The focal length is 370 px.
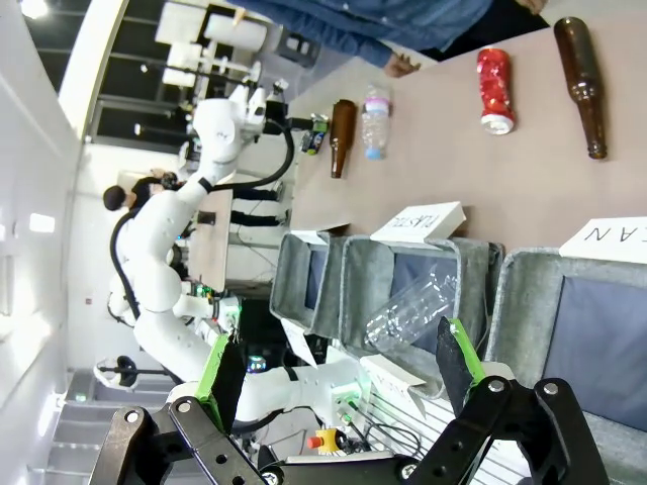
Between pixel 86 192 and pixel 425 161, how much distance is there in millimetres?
5111

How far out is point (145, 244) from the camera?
0.724m

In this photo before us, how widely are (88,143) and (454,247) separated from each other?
5400 mm

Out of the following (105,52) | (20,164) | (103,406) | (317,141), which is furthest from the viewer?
(105,52)

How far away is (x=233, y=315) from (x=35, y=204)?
8.892ft

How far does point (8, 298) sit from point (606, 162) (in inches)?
141.67

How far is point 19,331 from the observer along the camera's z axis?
8.097 feet

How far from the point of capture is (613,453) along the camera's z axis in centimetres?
26.7

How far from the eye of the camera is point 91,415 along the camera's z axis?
3424 millimetres

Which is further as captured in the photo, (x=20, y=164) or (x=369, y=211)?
(x=20, y=164)

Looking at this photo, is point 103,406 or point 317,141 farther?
point 103,406

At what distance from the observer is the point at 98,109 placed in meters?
4.323

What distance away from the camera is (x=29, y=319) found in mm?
2745

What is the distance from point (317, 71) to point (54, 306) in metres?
3.997

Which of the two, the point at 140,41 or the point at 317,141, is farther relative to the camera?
the point at 140,41

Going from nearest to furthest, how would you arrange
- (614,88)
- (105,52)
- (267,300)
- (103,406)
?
(614,88), (267,300), (103,406), (105,52)

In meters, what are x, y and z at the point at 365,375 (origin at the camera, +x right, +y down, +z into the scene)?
(0.113, 0.342, 0.959)

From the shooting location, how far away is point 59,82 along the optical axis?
150.69 inches

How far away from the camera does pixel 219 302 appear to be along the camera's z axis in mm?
1969

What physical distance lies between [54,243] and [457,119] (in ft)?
14.881

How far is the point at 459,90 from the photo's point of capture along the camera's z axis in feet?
1.888

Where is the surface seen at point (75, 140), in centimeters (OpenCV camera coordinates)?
(-332.4, -145.2, 399.6)

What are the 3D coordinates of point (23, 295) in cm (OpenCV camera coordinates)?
(-281.5, 43.2, 262.1)
